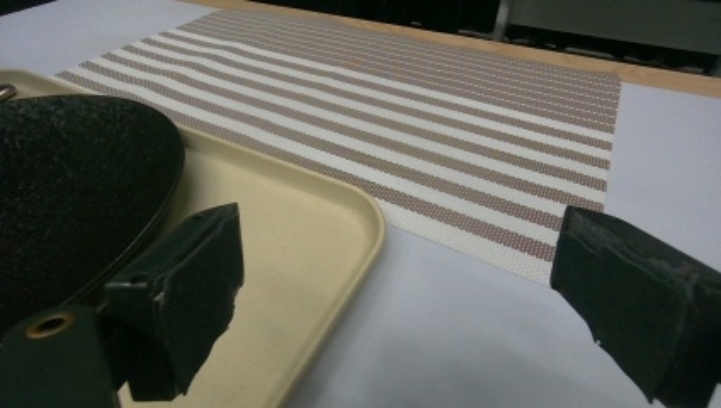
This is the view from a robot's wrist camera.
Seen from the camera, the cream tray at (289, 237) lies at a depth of 18.8 cm.
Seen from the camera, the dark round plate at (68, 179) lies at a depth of 21.6 cm.
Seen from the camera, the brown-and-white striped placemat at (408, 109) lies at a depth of 28.1 cm.
